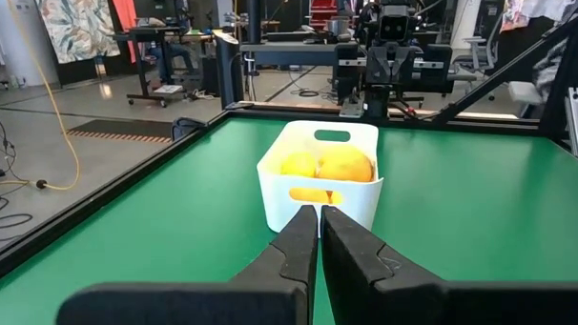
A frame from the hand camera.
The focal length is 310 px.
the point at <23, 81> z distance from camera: 506.5 centimeters
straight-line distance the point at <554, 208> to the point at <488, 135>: 29.4 centimeters
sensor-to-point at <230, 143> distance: 64.3 centimeters
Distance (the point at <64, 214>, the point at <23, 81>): 635.8 centimeters
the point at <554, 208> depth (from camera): 39.9 centimeters
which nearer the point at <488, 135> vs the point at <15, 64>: The point at <488, 135>
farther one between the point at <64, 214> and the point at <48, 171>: The point at <48, 171>
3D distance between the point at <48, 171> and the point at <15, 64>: 371.0 centimeters
